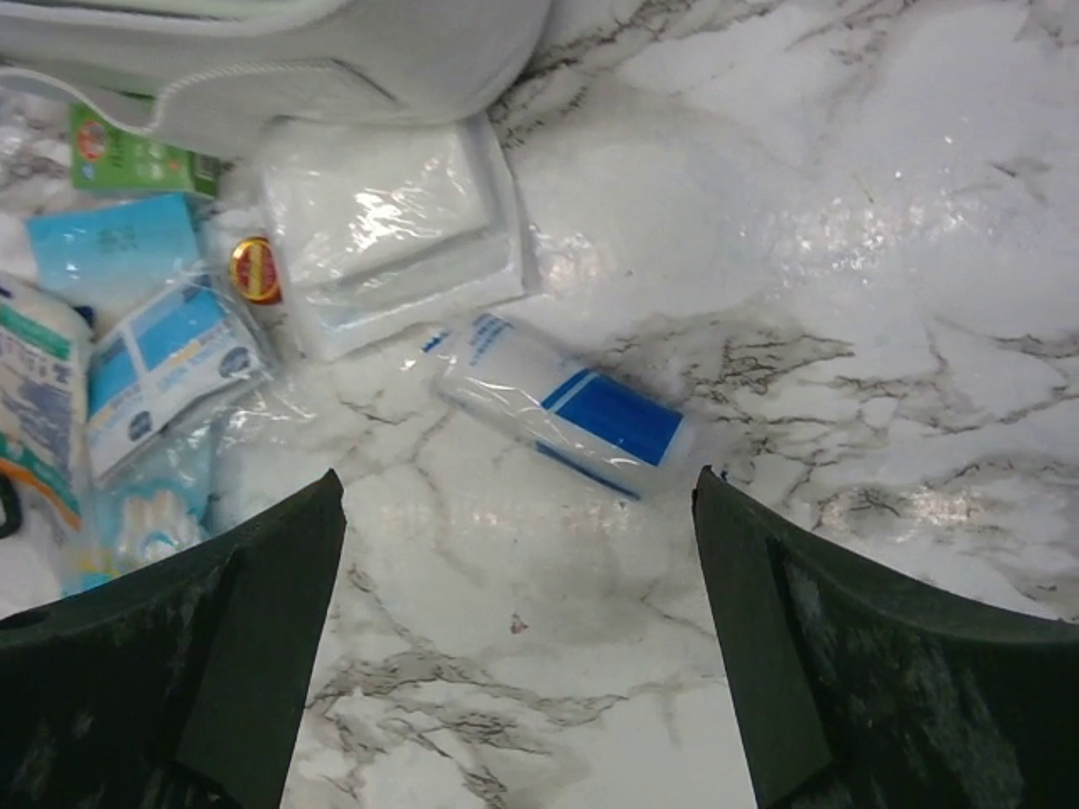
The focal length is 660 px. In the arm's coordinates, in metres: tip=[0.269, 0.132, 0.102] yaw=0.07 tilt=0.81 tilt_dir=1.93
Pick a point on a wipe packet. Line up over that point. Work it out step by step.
Wipe packet: at (395, 223)
Going straight down, the gripper lands at: (578, 453)
Gap right in the picture: about -0.066 m
Gap up in the picture: about 0.075 m
Picture right, in the arm's axes = (cos(yaw), sin(yaw)) = (cos(0.07), sin(0.07)) = (0.998, 0.070)
Picture up, in the arm's axes = (-sin(yaw), cos(yaw)) = (-0.070, 0.998)
Move = gap right * picture right + gap up * picture up = -0.066 * (0.998, 0.070) + 0.075 * (-0.070, 0.998) = (-0.071, 0.070) m
Target = tip + move = (0.269, 0.132) + (-0.071, 0.070) = (0.198, 0.202) m
Distance to move = sqrt((-0.071)^2 + 0.070^2) = 0.100 m
Lined up before moving (within 0.02 m)? 0.100 >= 0.02, so no
